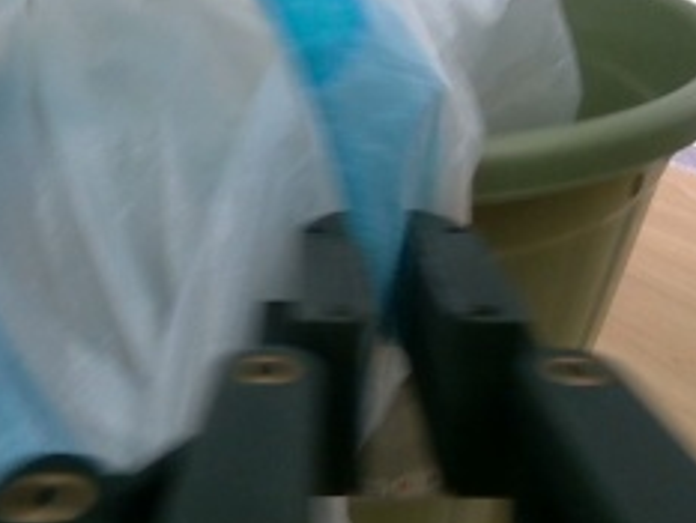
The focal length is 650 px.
Estimate how far from the lens the point at (476, 213) is. Use m. Just the number.
0.132
How far from the camera would you say the blue strip at pixel (350, 97) is? Use m. Just the number.
0.100
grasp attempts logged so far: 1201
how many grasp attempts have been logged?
1201 grasp attempts
The blue strip at pixel (350, 97) to the point at (70, 237), how far? Use m. Just the number.
0.061
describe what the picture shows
A black two-fingered gripper is at the blue strip of a white plastic bag hanging over a green bin, with a light wood-look surface at the right.
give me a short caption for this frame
Gripper at a bin liner
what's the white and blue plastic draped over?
the rim of a green bin
